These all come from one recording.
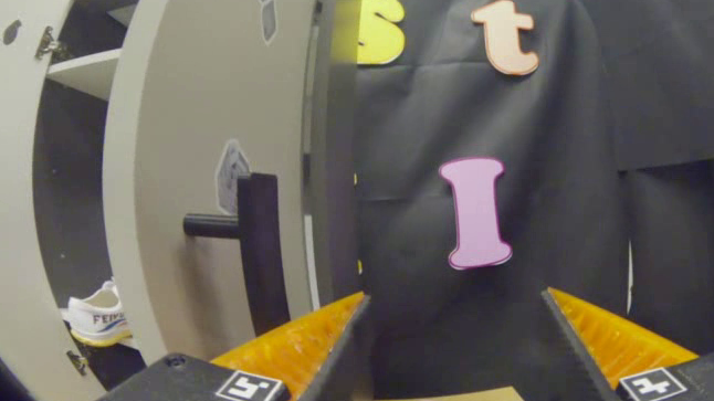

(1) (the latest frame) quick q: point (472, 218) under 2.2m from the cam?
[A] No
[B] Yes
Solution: [B]
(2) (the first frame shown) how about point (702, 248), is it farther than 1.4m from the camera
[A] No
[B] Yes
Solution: [A]
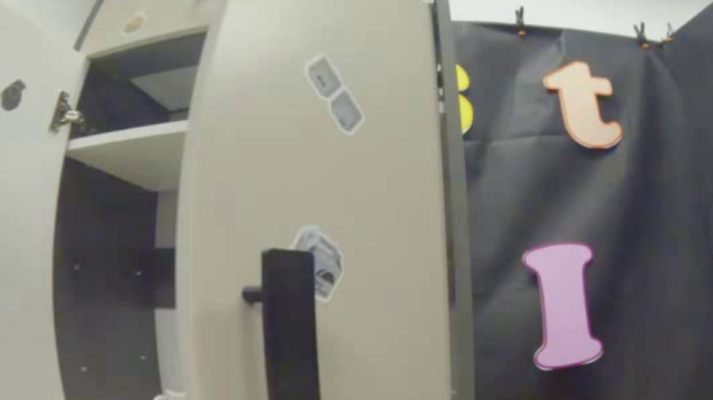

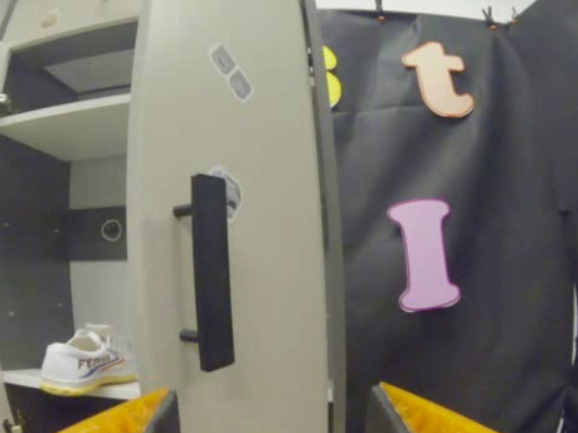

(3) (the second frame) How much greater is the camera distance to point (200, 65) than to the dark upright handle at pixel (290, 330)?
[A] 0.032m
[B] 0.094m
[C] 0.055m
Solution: [A]
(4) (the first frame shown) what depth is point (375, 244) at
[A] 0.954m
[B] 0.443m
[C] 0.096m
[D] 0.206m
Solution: [A]
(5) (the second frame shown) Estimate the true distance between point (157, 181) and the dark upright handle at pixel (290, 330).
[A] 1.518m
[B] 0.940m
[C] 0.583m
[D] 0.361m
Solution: [C]
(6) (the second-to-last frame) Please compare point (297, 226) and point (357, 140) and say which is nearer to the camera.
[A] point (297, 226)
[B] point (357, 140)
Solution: [A]
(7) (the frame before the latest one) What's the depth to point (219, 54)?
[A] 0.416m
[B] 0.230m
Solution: [B]
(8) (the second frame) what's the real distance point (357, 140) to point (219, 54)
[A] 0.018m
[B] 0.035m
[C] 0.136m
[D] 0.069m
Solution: [C]
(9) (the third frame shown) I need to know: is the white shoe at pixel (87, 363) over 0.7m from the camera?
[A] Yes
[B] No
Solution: [B]
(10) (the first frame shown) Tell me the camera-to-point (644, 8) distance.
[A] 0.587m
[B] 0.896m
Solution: [A]
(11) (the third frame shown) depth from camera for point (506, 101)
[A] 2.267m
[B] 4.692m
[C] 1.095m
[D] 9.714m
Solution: [C]
